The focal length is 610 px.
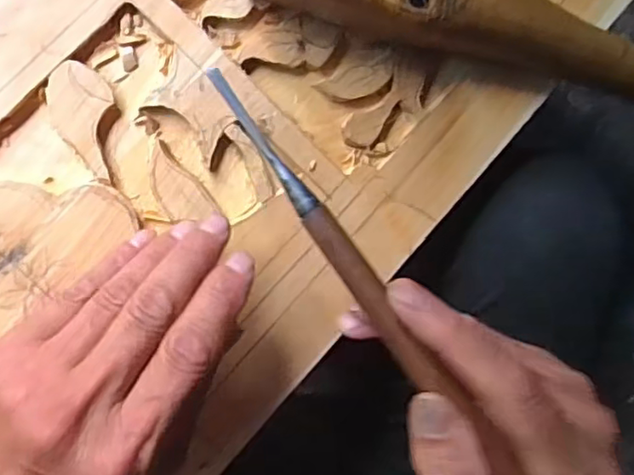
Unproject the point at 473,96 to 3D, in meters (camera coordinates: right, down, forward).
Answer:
(0.086, -0.080, 0.347)

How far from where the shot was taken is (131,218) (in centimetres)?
30.2

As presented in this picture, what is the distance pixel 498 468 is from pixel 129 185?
20.4 cm

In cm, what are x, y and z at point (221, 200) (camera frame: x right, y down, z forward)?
(-5.1, -2.0, 32.3)

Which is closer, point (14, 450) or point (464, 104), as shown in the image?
point (14, 450)

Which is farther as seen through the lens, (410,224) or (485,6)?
(410,224)

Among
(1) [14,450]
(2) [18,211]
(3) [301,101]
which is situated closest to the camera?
(1) [14,450]

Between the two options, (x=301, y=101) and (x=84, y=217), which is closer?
(x=84, y=217)

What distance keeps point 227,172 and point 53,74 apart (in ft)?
0.337

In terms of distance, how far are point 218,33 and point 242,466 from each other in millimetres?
309

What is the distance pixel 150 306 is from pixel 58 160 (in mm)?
106

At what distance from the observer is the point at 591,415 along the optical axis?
256 mm

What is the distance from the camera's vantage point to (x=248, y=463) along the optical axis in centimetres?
46.0

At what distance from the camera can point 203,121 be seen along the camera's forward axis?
30.8 cm

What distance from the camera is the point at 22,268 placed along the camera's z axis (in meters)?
0.290

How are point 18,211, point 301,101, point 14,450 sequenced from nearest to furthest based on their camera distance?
point 14,450, point 18,211, point 301,101

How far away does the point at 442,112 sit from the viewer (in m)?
0.345

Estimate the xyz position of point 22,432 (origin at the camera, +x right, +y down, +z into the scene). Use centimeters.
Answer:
(-10.9, 7.2, 22.5)

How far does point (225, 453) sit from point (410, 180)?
6.84 inches

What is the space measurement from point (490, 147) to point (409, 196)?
0.054m

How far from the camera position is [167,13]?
0.968 ft

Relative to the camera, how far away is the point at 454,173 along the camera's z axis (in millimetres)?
349

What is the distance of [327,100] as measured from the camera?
332 mm
